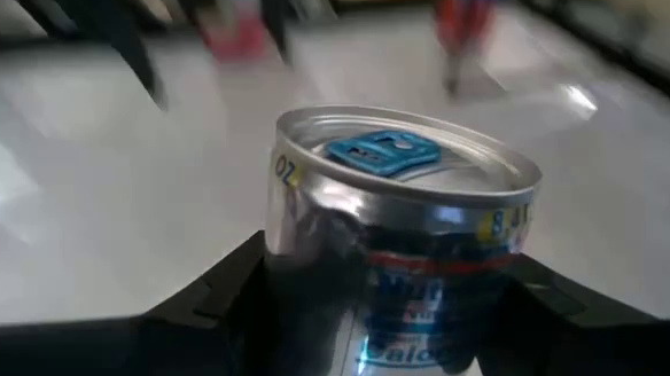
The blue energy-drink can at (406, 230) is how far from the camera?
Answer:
Depth: 60 mm.
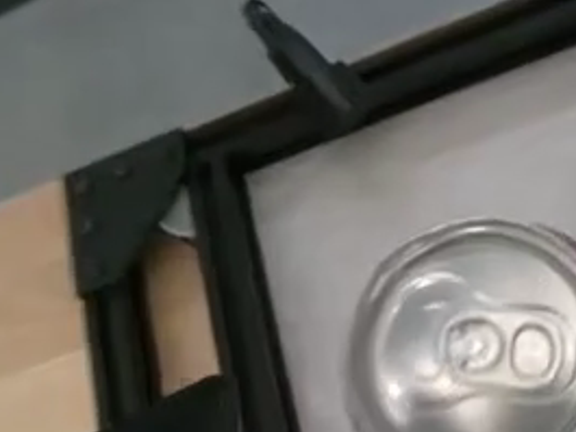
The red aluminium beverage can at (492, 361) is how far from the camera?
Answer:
Depth: 127 mm.
